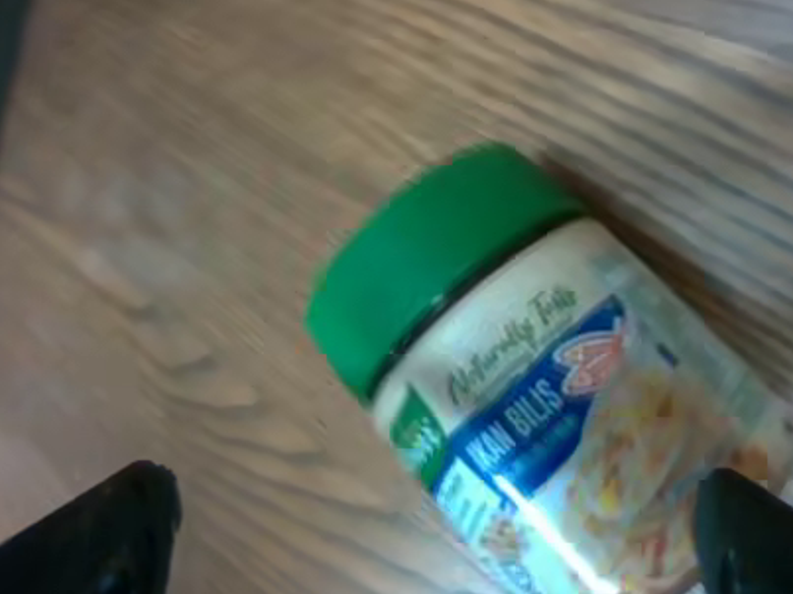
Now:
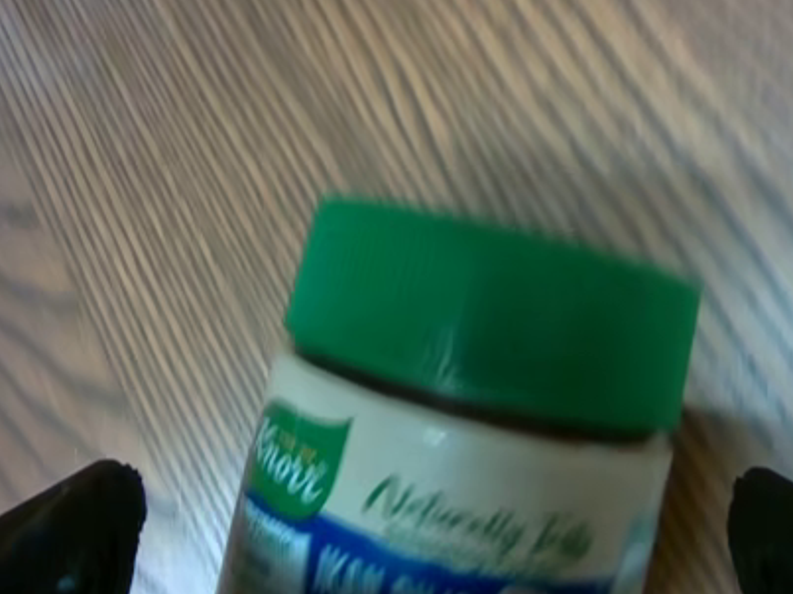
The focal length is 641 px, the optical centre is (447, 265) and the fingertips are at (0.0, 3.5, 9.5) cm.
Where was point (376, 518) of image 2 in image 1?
[465, 403]
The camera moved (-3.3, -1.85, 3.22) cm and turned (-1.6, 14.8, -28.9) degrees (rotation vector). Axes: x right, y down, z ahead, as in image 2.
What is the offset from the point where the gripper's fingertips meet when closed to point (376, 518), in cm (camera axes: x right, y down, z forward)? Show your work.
Match in image 1: (465, 403)
Lens distortion: small
Corrected for the turn = (465, 403) rotated by (1.6, -14.8, 28.9) degrees = (236, 339)
Parallax in y = 339 - 518 = -179 px
Pixels from centre = 339 - 265 = 74 px
Depth = (focal length * move down - pixels from centre * move ahead) / parallax = (641 * (-1.85) - 74 * 3.22) / (-179) = (-1185.85 - 238.28) / (-179) = -1424.13 / (-179) = 8.0 cm
Right of the camera = (x - centre x) * depth / focal length = (376 - 447) * 8.0 / 641 = -0.9 cm
Down from the camera = (y - centre y) * depth / focal length = (518 - 265) * 8.0 / 641 = 3.2 cm
From the fingertips = (right, down, depth) - fingertips = (-0.9, 3.2, 8.0) - (0.0, 3.5, 9.5) = (-0.9, -0.3, -1.5) cm
Would closing now pinch that exact spot? yes
